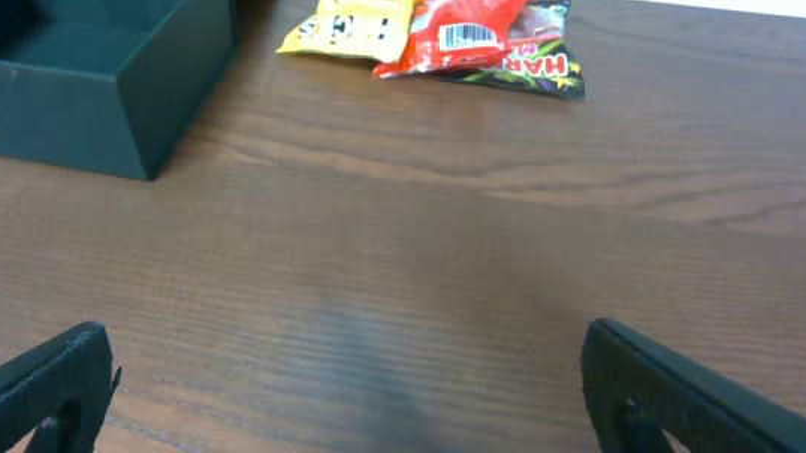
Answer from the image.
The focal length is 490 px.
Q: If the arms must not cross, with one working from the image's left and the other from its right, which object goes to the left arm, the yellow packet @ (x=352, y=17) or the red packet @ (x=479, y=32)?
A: the yellow packet
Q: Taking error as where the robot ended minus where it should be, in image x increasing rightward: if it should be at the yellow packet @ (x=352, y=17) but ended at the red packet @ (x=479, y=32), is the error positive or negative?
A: positive
